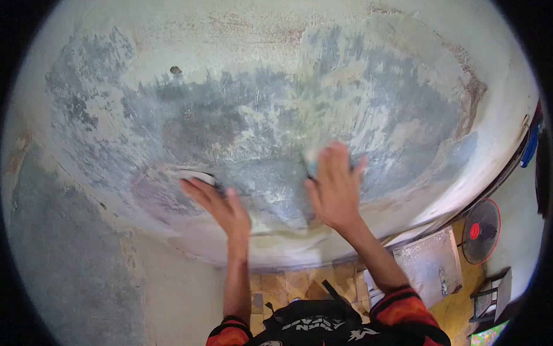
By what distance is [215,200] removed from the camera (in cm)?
33.6

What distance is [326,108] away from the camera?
0.214 meters

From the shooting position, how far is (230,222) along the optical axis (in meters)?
0.343

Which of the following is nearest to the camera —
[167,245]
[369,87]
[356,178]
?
[369,87]

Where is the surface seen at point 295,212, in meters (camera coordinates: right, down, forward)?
(0.052, 0.107, 0.474)

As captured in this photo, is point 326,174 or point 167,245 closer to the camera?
point 326,174

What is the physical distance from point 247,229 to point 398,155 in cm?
34.6

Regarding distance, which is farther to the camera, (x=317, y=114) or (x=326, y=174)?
(x=326, y=174)

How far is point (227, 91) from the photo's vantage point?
0.617 ft

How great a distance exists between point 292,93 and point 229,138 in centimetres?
11.0

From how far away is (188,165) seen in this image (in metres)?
0.290

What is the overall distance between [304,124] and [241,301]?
0.406 m

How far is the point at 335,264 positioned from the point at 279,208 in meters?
1.249

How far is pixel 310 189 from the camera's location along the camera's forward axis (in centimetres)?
33.0

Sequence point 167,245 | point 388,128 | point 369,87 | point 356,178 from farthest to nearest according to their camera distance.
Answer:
point 167,245 → point 356,178 → point 388,128 → point 369,87

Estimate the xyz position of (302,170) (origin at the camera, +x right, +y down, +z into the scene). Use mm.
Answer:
(48, -4, 322)

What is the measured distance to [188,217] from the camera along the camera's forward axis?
470 mm

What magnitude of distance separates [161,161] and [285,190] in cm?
25.5

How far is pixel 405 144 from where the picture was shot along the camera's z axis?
0.892 feet

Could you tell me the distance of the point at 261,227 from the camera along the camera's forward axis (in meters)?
0.550

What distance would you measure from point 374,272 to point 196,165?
42.4cm

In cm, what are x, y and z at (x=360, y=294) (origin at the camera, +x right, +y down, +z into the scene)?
(75.2, 108.1, 119.8)

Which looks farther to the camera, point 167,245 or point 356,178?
point 167,245
